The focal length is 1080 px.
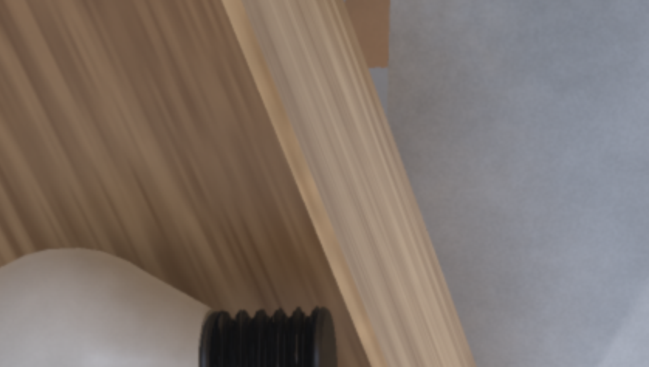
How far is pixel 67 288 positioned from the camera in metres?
0.221

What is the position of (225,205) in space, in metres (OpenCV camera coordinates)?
(-0.023, 0.005, 0.251)

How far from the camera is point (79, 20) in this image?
0.237 meters

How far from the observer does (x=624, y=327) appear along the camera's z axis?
0.256 m

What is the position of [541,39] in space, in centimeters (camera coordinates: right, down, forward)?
(4.6, -3.1, 23.1)

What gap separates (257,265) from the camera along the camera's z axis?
0.840ft

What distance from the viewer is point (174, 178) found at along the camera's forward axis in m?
0.249

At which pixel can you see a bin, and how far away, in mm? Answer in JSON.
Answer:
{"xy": [65, 137], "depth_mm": 248}

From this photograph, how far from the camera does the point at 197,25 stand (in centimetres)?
23.5

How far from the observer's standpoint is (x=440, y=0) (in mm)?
230

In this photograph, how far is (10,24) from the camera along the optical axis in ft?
0.785
